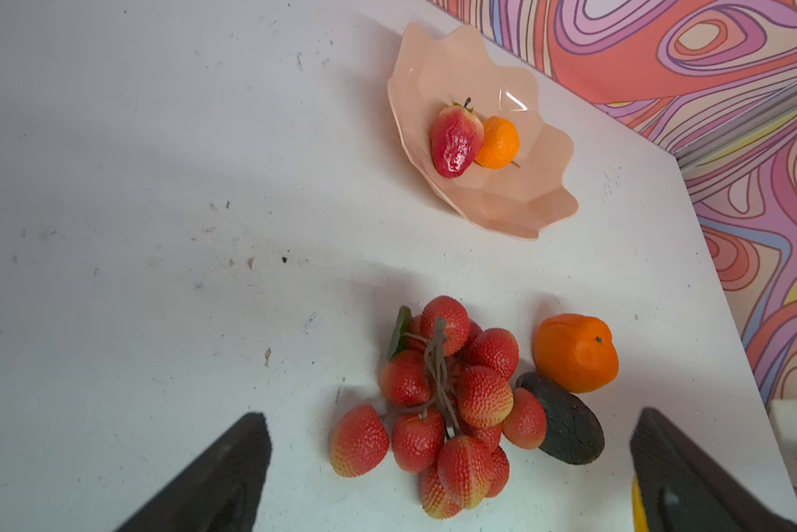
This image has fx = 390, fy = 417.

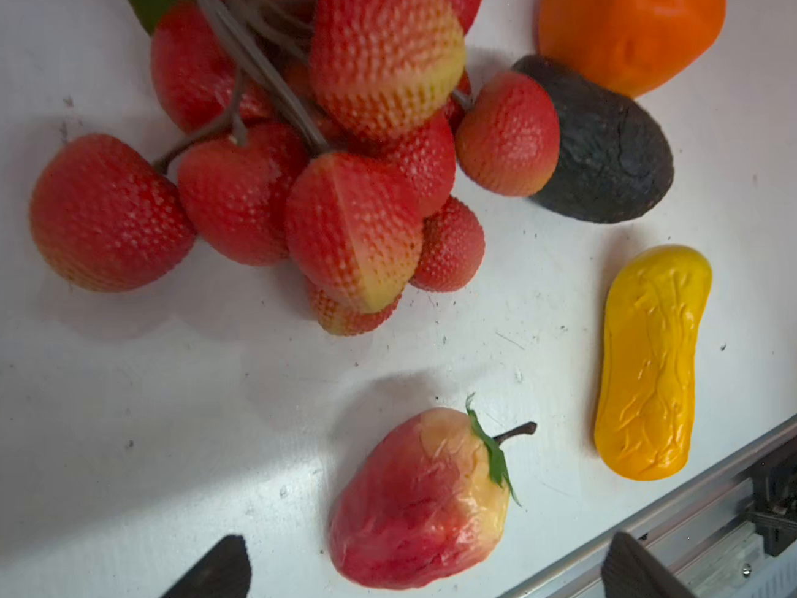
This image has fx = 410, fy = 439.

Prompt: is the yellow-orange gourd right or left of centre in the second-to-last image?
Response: right

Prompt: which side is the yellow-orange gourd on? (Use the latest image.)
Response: right

